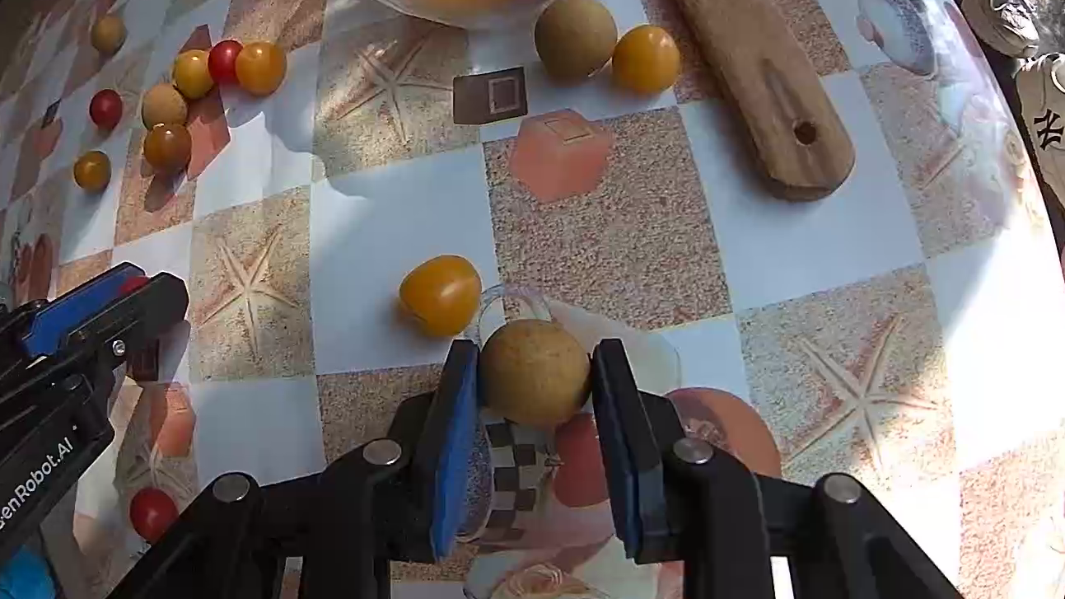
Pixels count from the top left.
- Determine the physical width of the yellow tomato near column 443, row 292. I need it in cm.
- 2.1 cm
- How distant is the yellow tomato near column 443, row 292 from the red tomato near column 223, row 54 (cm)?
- 14.8 cm
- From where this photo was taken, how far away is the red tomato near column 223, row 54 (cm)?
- 17.6 cm
